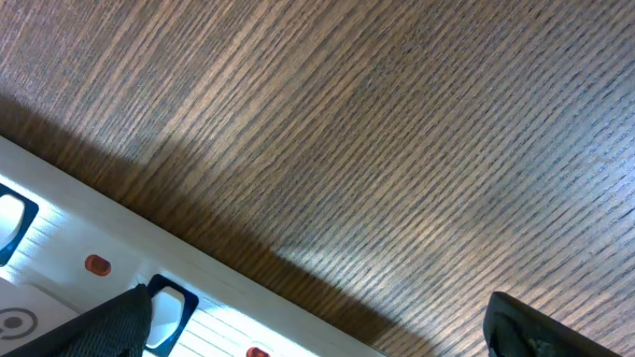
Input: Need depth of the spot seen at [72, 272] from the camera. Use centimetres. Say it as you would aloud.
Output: ten centimetres
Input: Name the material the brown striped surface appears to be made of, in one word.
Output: Wood
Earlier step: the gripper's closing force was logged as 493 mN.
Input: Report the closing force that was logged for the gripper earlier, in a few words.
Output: 493 mN
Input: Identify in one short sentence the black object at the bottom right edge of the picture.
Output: It is a finger of the gripper.
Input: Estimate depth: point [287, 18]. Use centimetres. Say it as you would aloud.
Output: ten centimetres
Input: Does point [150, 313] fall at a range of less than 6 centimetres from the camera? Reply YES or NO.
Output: NO
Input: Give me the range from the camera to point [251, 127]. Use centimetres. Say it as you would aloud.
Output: eleven centimetres
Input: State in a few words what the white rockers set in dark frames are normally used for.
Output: Switching power on and off
